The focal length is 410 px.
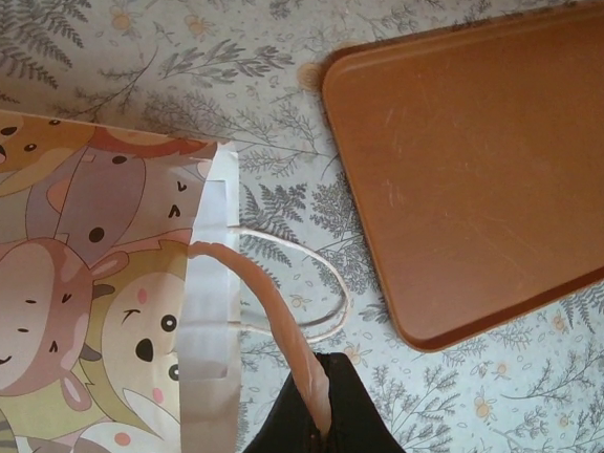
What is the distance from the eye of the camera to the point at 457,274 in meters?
0.368

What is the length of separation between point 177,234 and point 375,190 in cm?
24.0

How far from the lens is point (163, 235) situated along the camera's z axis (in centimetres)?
14.7

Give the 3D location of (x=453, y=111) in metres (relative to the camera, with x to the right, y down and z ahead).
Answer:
(0.142, -0.107, 0.379)

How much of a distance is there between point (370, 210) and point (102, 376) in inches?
10.30

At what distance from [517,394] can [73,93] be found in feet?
1.527

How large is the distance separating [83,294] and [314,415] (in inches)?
4.04

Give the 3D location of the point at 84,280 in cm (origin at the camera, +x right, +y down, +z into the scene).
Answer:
(-7.3, 1.8, 13.8)

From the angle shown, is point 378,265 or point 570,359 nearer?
point 378,265

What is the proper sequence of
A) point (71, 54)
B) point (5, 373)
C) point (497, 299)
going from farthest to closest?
point (497, 299)
point (71, 54)
point (5, 373)

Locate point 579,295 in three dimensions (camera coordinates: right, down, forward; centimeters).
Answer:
(28.0, 6.9, 40.0)

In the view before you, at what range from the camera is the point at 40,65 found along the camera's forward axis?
314 mm

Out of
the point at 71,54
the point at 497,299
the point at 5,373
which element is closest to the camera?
the point at 5,373

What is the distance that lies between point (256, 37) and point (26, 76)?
0.179 meters

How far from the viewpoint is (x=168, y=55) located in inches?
13.13

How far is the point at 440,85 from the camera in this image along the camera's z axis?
378mm

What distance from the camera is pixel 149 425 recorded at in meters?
0.138

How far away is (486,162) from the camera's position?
0.382 m

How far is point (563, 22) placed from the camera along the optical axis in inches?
16.22

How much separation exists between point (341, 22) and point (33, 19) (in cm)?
24.6

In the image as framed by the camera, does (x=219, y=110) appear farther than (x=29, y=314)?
Yes

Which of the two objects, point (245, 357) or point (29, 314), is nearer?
point (29, 314)

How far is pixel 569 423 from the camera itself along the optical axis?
388 mm
